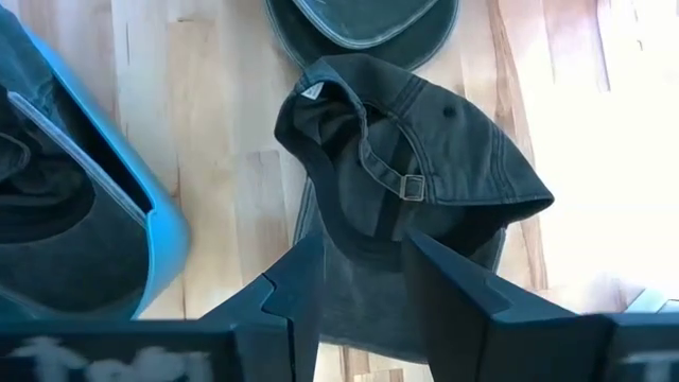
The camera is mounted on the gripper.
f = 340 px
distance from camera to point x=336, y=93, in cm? That's 27.8 cm.
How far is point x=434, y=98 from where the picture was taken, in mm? Looks like 281 mm.
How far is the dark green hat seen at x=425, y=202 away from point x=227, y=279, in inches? My estimate is 7.3 in.
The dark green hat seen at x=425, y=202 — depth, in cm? 30.1 cm or so.
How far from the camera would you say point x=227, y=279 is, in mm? Point x=227, y=279 sits about 302 mm away.
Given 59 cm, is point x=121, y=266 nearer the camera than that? Yep
